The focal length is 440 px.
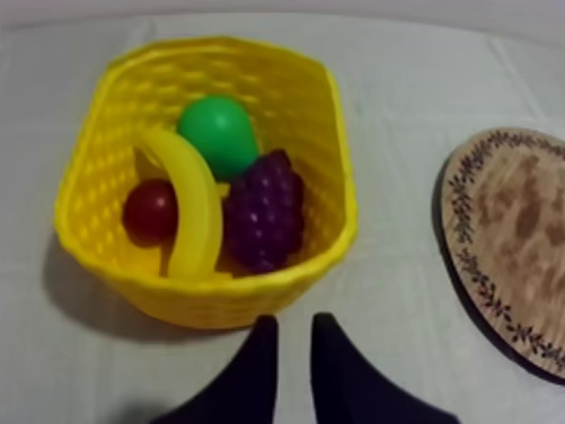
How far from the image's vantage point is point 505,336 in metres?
0.337

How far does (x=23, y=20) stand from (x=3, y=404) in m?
0.597

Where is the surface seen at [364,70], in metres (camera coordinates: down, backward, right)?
(-0.188, -0.553, 0.109)

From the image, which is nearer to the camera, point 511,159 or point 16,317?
point 16,317

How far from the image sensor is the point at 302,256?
1.057 ft

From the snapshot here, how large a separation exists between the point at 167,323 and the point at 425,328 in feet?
0.718

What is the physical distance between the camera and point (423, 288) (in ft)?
1.241

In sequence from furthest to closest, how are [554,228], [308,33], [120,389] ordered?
[308,33], [554,228], [120,389]

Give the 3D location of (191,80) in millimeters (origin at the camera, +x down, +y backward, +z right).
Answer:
(-117, -372, -82)

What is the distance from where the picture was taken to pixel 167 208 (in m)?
0.336

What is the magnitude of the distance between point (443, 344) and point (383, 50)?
42.2 centimetres

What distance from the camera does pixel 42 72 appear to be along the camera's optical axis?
0.520 m

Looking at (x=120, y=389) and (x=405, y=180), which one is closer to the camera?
(x=120, y=389)

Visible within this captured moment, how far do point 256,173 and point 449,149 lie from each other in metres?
0.256

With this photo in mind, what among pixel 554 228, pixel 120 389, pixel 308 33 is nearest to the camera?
pixel 120 389

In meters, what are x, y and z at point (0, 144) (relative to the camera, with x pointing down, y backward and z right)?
(-0.082, -0.444, -0.341)

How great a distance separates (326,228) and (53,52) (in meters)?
0.505

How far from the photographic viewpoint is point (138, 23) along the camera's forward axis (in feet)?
1.945

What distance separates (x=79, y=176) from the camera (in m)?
0.276

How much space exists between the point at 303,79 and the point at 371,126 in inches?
6.19

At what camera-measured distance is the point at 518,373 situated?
0.327m

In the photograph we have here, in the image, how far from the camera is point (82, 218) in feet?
0.912

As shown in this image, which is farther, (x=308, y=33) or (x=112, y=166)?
(x=308, y=33)
